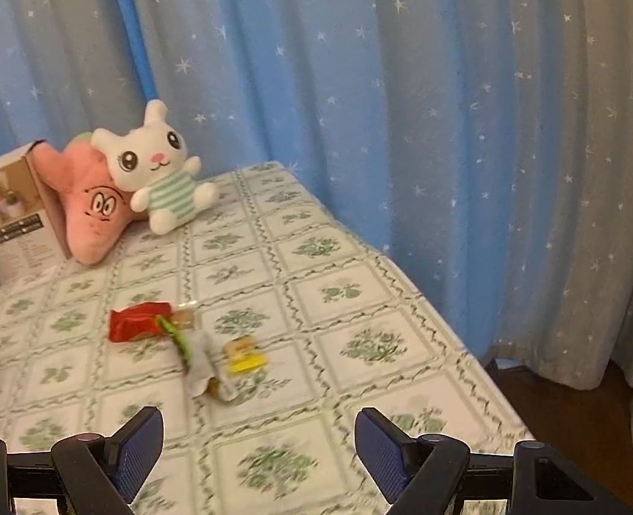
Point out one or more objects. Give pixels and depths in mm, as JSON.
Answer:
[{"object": "small yellow packet", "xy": [243, 357], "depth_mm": 370}, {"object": "long green wrapper", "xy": [175, 336], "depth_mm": 373}, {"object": "red packet", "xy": [140, 321], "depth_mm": 415}]

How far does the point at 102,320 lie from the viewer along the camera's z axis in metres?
0.459

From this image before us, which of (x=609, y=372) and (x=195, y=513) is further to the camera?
(x=609, y=372)

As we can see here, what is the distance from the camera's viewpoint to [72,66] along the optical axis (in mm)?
720

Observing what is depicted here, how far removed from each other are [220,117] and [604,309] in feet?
3.296

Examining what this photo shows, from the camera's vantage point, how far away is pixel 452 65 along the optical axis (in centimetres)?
76.9

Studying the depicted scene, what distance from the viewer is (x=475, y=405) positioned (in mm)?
298

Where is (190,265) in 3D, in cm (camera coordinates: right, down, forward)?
(-15.2, 0.8, 53.4)

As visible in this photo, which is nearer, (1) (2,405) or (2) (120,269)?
(1) (2,405)

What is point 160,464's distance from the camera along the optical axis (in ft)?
0.956

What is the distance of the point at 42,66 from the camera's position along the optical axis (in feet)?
2.397

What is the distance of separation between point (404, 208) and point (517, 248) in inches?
13.40

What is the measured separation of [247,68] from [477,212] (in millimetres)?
564

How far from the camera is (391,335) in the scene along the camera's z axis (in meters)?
0.378

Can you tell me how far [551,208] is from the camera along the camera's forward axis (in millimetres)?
985

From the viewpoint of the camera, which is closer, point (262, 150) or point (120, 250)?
point (120, 250)

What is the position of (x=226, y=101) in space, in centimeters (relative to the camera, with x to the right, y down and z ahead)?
(-15.4, -28.2, 76.8)

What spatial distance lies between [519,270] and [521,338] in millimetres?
230
